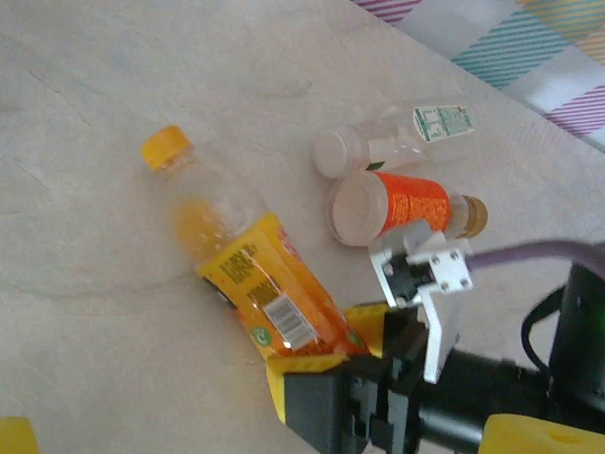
- Sliding the orange-labelled container at (408, 206) straight sideways out of the frame, which way is the shorter trip, right or left?
a. left
b. right
- b.
- If something struck the orange-labelled container at (408, 206) on its left as seen in the photo, would the orange-labelled container at (408, 206) move toward the middle or the edge of the frame?
a. the edge
b. the middle
- a.
